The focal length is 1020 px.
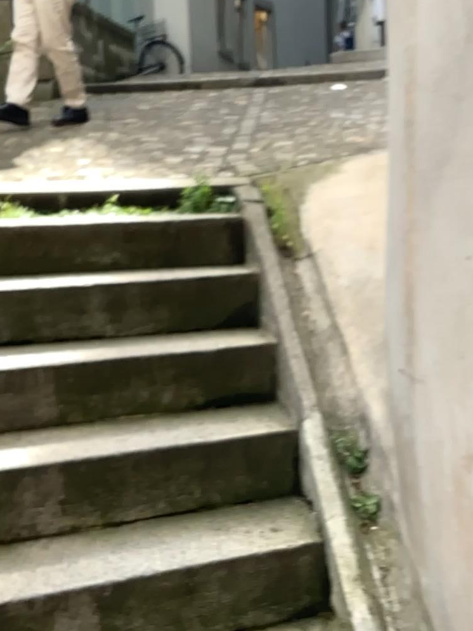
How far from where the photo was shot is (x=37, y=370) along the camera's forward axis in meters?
2.77

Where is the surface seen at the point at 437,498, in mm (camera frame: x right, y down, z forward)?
(366, 335, 1869)

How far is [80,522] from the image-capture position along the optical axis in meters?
2.46

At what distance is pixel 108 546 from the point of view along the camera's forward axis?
2363 mm

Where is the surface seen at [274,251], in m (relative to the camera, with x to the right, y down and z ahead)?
(0.13, -0.22, 3.48)

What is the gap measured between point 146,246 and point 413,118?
175 centimetres

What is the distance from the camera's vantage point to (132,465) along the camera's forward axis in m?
2.53

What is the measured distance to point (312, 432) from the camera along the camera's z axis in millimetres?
2602

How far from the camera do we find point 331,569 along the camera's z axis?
2254mm

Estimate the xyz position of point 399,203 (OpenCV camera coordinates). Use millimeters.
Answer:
(303, -208, 1910)

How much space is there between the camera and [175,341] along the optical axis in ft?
9.78

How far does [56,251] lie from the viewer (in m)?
3.40

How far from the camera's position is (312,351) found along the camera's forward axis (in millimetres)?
2942
